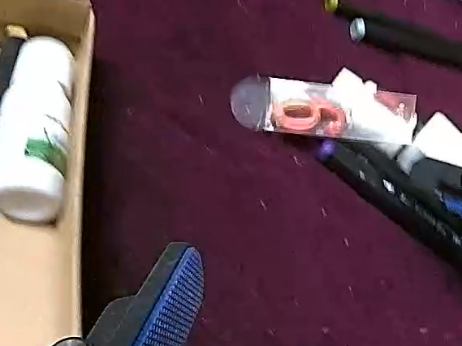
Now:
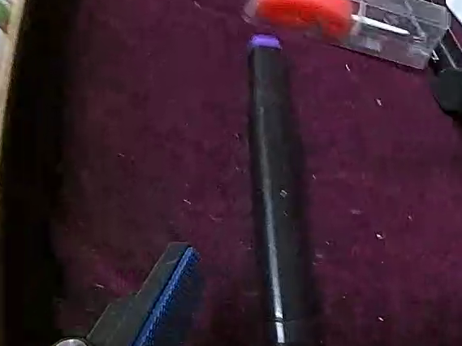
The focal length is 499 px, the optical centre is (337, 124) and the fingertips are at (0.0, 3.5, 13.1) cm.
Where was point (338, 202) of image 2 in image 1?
[325, 310]
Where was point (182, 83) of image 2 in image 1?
[201, 223]
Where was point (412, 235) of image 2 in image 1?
[382, 331]
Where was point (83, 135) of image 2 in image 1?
[123, 261]
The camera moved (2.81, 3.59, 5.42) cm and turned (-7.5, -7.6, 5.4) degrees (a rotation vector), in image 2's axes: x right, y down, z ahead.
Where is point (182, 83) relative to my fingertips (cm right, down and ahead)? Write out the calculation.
In image 1: (201, 223)
Lens distortion: small
Without the rotation = (201, 223) rotated by (7.5, 7.6, -5.4) degrees = (278, 164)
Disparity in x = 278 - 182 = 96 px
Pixels from centre = 278 - 337 = -59 px
Depth = (focal length * move right - pixels from centre * move ahead) / disparity = (499 * 2.81 - (-59) * 5.42) / 96 = (1402.19 - (-319.78)) / 96 = 1721.97 / 96 = 17.9 cm
Right of the camera ~ -5.8 cm
Down from the camera ~ -1.5 cm
Offset = (right, down, depth) - fingertips = (-5.8, -1.5, 17.9) - (0.0, 3.5, 13.1) = (-5.8, -5.0, 4.8) cm
Between the fingers? no
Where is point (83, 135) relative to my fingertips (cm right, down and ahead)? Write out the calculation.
In image 1: (123, 261)
Lens distortion: large, but it has little effect on this depth
Without the rotation = (123, 261) rotated by (7.5, 7.6, -5.4) degrees = (212, 203)
Disparity in x = 212 - 83 = 129 px
Pixels from centre = 212 - 337 = -125 px
Depth = (focal length * move right - pixels from centre * move ahead) / disparity = (499 * 2.81 - (-125) * 5.42) / 129 = (1402.19 - (-677.5)) / 129 = 2079.69 / 129 = 16.1 cm
Right of the camera ~ -9.0 cm
Down from the camera ~ 0.4 cm
Offset = (right, down, depth) - fingertips = (-9.0, 0.4, 16.1) - (0.0, 3.5, 13.1) = (-9.0, -3.1, 3.0) cm
Between the fingers? no
